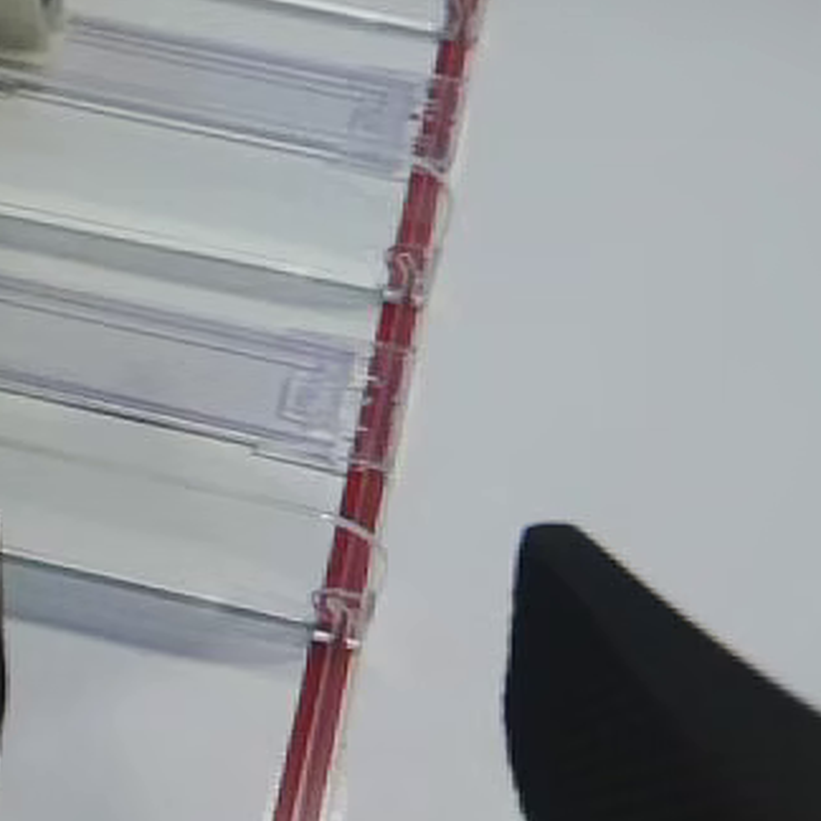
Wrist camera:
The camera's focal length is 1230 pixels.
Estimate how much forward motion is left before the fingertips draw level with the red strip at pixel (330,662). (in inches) 5.3 inches
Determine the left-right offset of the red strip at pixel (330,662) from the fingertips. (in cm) Right: 1.5 centimetres
